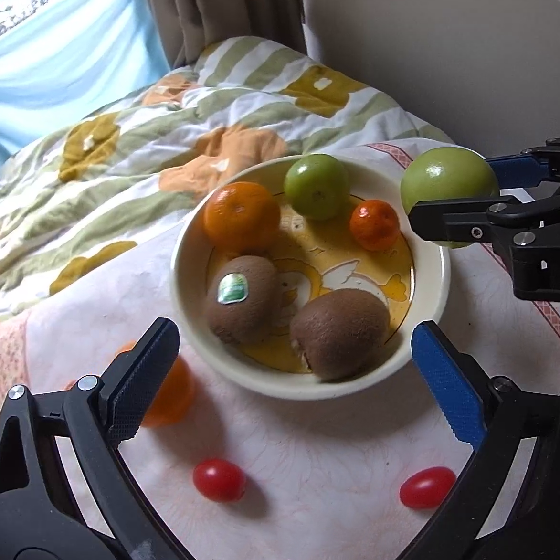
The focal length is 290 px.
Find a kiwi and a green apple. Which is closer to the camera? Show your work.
Kiwi: at (339, 330), depth ≈ 15.2 cm
Green apple: at (317, 179), depth ≈ 21.7 cm
Depths: 15.2 < 21.7
Closer to the camera: kiwi
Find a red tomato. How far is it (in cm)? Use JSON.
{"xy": [216, 479], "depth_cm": 12.2}
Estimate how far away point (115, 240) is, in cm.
49.9
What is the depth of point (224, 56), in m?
0.83
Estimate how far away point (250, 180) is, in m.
0.25
